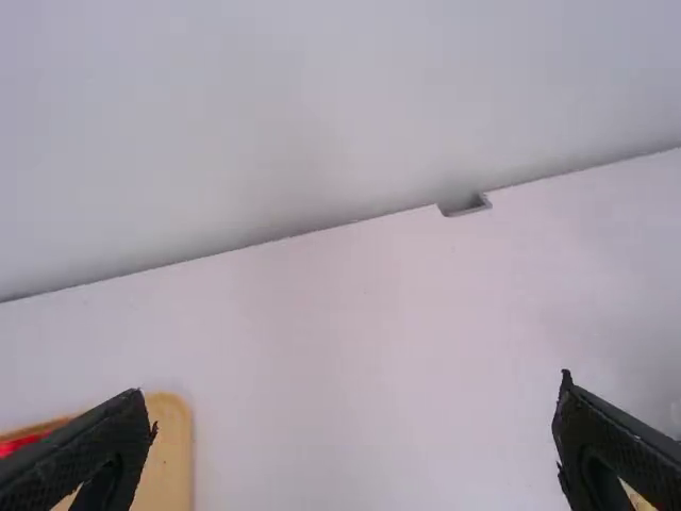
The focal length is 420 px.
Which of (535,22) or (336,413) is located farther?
(535,22)

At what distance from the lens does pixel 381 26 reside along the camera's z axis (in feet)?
1.306

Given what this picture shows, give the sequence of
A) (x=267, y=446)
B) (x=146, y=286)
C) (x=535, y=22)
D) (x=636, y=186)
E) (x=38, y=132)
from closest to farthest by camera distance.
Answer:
1. (x=267, y=446)
2. (x=38, y=132)
3. (x=535, y=22)
4. (x=146, y=286)
5. (x=636, y=186)

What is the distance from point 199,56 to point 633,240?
506 mm

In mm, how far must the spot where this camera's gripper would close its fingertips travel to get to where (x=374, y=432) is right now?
288

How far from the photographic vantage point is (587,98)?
51.6 cm

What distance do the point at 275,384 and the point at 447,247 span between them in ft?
0.823

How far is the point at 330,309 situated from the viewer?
448 millimetres

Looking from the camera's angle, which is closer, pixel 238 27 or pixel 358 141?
pixel 238 27

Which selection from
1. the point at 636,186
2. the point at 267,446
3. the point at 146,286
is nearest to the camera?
the point at 267,446

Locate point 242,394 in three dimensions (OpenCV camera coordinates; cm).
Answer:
(-10.1, 12.7, 39.0)

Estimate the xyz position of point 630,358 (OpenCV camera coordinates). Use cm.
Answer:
(26.2, 9.2, 38.4)

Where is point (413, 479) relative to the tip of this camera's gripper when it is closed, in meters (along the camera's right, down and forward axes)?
(0.051, 0.142, 0.236)

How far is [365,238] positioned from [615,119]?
376 mm

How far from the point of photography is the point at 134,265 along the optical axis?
20.76 inches

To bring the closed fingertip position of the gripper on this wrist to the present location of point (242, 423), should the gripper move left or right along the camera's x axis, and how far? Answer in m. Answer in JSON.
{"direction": "left", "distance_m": 0.097}

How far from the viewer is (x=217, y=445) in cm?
36.0

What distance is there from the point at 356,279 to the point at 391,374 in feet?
0.399

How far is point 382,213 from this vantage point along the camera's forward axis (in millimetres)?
569

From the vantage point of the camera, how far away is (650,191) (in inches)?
20.91

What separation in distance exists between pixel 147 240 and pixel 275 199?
16.4cm

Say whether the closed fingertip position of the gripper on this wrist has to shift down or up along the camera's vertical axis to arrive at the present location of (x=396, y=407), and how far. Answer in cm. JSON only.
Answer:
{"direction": "down", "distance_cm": 9.7}

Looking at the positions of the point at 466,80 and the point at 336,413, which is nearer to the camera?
the point at 336,413

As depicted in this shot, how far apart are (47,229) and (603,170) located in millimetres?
704

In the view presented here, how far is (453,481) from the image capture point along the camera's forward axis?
0.327 meters

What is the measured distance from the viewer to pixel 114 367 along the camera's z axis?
41.9 centimetres

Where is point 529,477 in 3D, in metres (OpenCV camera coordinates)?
(0.142, 0.172, 0.325)
